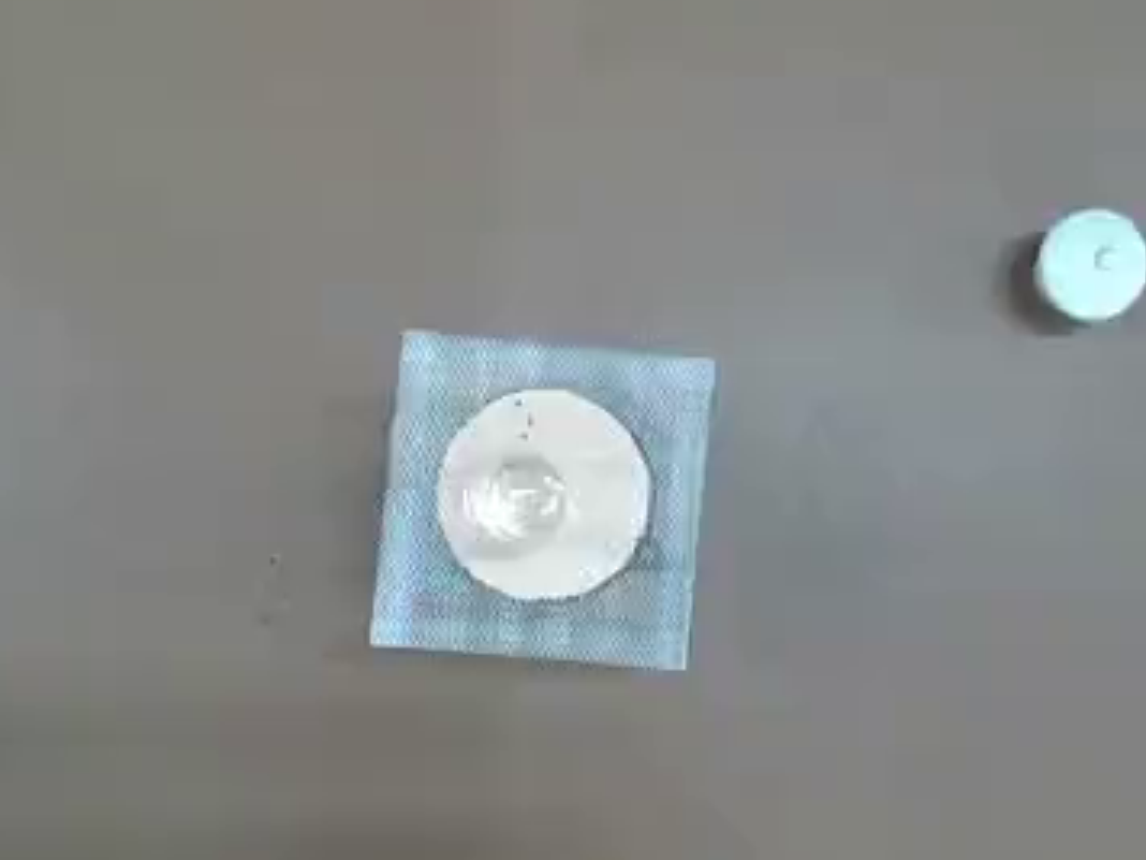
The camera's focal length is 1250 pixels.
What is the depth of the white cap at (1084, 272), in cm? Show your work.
True span ≈ 5.2 cm
Edges: (1052, 305), (1132, 226)
Span in pixels = √((1132 − 1052)² + (305 − 226)²) = 112 px
Depth = focal length × true span / span in pixels = 1250 × 5.2 / 112 = 58.0 cm
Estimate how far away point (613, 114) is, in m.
0.620
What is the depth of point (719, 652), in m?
0.622
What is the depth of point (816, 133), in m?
0.619
